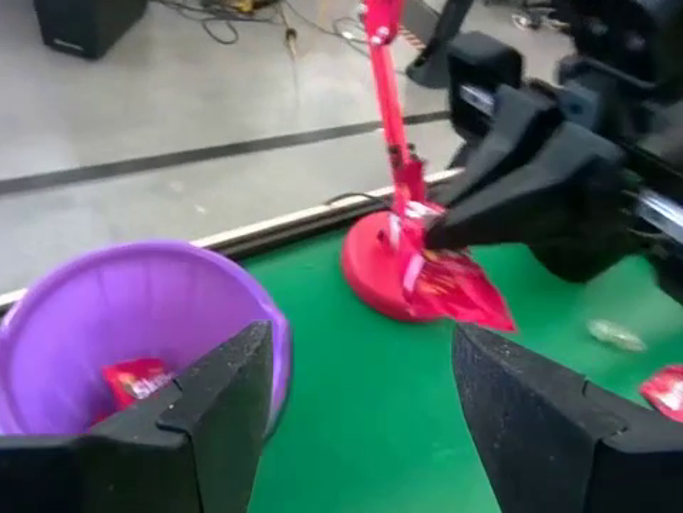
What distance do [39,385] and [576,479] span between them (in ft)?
1.03

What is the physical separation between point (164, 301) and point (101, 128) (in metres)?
1.74

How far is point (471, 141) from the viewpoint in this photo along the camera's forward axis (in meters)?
0.29

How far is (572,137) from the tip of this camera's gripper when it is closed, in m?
0.14

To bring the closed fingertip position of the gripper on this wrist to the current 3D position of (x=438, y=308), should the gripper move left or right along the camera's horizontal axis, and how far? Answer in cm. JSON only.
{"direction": "right", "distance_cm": 3.4}

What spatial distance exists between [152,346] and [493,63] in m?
0.32

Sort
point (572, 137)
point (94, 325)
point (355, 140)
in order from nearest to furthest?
point (572, 137), point (94, 325), point (355, 140)

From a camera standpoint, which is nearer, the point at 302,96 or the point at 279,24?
the point at 302,96

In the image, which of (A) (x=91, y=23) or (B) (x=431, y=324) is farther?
(A) (x=91, y=23)

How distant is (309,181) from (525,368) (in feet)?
6.09

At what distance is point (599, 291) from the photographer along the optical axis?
62.9 cm

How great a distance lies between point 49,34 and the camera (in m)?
1.97

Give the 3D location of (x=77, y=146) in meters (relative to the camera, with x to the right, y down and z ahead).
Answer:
(-0.996, -0.416, 1.690)

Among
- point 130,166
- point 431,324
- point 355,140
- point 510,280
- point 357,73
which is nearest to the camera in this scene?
point 431,324

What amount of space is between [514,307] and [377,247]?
0.19 m

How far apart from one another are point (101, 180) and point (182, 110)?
0.56m

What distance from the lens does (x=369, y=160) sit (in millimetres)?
2102

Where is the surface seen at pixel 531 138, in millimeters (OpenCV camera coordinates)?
(88, -54, 217)

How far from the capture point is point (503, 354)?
88mm

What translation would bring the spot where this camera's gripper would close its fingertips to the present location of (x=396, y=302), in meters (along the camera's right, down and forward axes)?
(0.052, 0.029, 0.384)

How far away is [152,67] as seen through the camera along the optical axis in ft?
7.02

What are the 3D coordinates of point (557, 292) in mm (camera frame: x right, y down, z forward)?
(278, 47, 604)

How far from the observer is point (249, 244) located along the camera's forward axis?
497 mm

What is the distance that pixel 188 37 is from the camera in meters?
2.39

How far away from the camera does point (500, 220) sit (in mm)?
207

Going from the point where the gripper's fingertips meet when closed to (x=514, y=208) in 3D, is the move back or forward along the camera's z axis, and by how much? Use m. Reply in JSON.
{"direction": "forward", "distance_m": 0.095}

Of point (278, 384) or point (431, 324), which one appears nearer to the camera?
point (278, 384)
